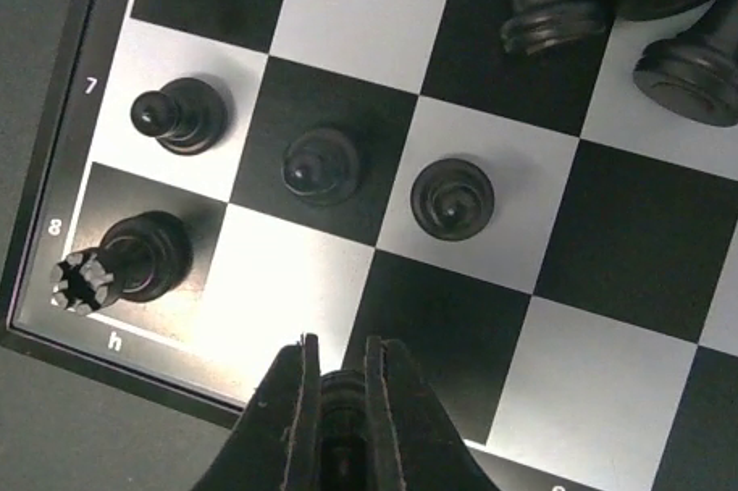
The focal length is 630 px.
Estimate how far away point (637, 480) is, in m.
0.120
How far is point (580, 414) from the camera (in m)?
0.121
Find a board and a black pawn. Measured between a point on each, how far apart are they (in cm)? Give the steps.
Board: pixel (628, 348), depth ≈ 11.9 cm
Black pawn: pixel (184, 115), depth ≈ 12.0 cm
Offset across the image ≈ 9.5 cm
Depth offset = 12.0 - 11.9 = 0.1 cm
Distance = sqrt(offset across the image^2 + depth offset^2) = sqrt(9.5^2 + 0.1^2) = 9.5 cm
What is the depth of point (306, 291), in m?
0.129
